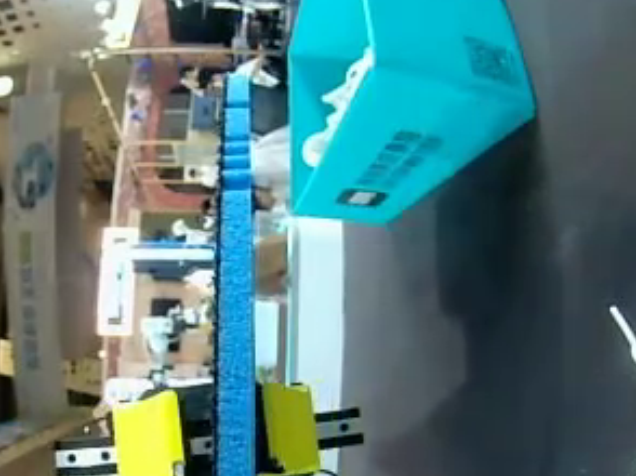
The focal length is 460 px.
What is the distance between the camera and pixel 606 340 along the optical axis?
0.25 metres

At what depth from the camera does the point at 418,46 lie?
1.039 ft

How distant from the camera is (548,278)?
0.32 meters

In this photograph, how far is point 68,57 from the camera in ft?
17.53

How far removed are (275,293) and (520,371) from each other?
3.906ft

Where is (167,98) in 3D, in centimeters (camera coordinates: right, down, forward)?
(-202.3, -209.3, 610.3)

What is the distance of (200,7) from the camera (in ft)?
18.38

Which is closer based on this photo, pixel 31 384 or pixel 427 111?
pixel 427 111

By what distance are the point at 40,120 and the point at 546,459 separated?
6970 millimetres

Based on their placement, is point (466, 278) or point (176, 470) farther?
point (466, 278)

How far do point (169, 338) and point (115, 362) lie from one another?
3.79 metres

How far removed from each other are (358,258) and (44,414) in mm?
7132

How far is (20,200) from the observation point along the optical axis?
5766 mm

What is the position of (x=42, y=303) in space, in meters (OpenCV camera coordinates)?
(-4.139, 0.814, 5.942)

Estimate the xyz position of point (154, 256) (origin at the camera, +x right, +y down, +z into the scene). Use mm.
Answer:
(-1015, 91, 2735)

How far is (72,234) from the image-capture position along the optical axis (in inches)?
243.54

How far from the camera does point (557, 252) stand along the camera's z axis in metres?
0.31

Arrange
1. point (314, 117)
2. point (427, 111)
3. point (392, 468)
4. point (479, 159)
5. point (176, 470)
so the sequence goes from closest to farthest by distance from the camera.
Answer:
point (176, 470)
point (427, 111)
point (479, 159)
point (392, 468)
point (314, 117)

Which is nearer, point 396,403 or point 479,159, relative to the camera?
point 479,159

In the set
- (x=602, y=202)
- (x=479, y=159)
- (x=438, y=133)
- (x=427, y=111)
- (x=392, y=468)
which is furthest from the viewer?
(x=392, y=468)

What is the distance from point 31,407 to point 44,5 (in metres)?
6.10

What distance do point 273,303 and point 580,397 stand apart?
1204mm

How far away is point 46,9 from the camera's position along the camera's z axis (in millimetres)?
4778
